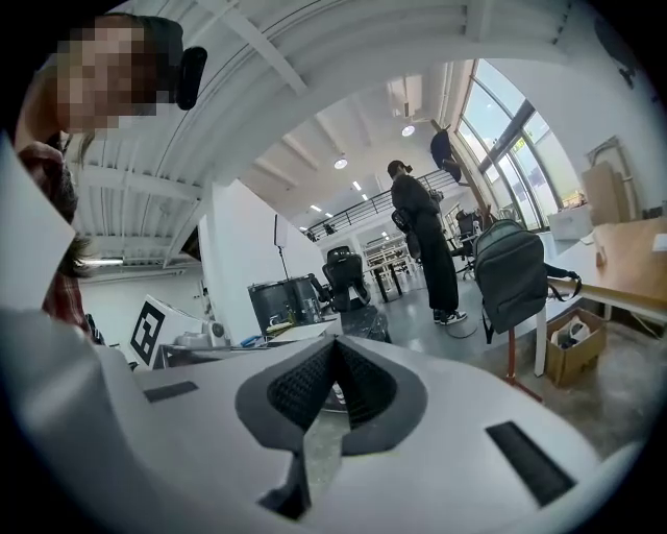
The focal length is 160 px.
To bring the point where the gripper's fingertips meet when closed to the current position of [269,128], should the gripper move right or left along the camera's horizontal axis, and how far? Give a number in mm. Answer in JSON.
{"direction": "left", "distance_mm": 680}

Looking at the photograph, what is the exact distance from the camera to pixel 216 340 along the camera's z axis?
13.9cm

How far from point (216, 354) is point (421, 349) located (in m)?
1.478

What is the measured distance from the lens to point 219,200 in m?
1.585

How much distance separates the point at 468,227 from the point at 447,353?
2.558 meters

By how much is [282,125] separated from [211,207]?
1.226m

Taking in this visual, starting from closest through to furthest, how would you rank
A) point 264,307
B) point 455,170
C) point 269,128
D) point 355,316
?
point 455,170 < point 355,316 < point 269,128 < point 264,307

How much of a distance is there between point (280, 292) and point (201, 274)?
155.02 inches

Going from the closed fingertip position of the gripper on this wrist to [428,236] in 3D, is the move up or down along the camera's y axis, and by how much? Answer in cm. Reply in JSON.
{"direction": "up", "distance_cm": 30.5}

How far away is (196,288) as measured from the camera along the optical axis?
3.890 meters

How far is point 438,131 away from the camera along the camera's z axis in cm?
60.7

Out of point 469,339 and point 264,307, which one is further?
point 264,307

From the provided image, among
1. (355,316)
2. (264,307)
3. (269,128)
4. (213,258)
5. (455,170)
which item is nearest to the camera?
(455,170)

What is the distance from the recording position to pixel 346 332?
0.721m

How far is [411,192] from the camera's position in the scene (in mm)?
1299

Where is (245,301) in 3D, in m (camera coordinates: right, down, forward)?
(-0.997, 0.428, 1.565)

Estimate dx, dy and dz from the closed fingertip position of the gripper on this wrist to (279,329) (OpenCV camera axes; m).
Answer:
(-0.443, 0.474, 1.057)

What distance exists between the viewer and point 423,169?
18.651 ft

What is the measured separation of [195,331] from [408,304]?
280.2cm

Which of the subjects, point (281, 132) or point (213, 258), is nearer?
point (281, 132)

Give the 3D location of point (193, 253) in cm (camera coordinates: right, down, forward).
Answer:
(-350.8, -22.1, 308.6)

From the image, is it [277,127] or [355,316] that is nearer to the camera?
[355,316]

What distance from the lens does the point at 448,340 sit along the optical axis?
1.083 meters

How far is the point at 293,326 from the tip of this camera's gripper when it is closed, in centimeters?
118.9

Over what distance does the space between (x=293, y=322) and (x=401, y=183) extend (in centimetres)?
158.0

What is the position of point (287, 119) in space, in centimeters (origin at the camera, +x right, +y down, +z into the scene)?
(-48.5, -141.6, 119.7)

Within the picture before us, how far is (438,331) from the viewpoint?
4.262 ft
